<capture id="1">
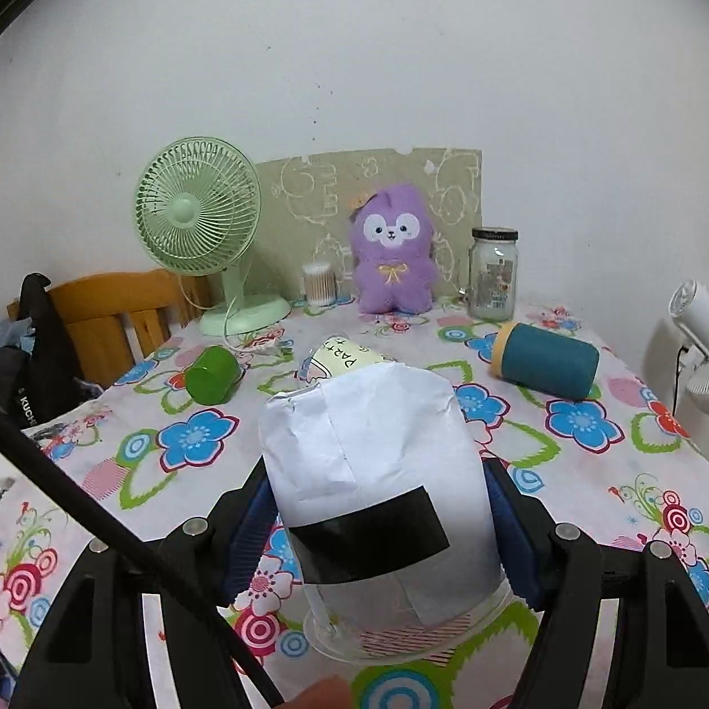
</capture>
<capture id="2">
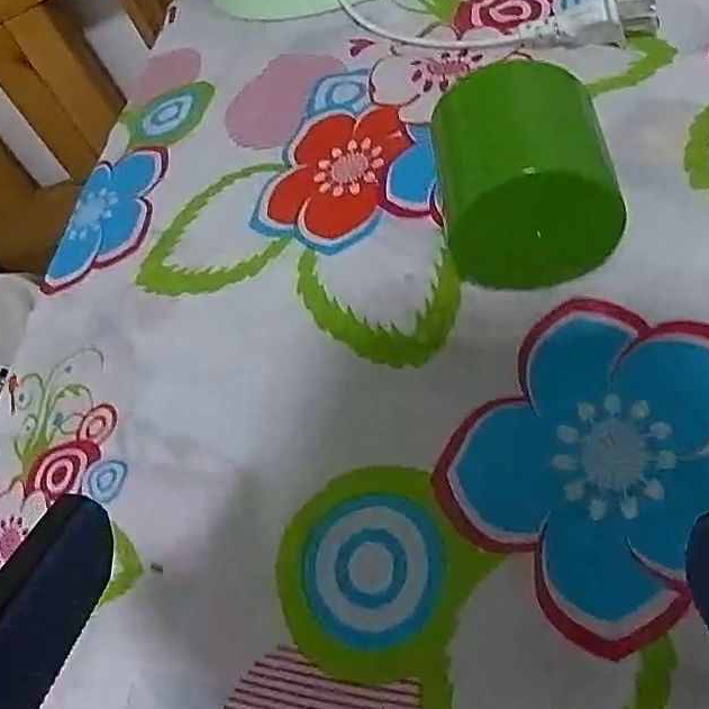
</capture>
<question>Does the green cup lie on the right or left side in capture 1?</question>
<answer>left</answer>
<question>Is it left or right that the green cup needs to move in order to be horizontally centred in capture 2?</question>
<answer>left</answer>
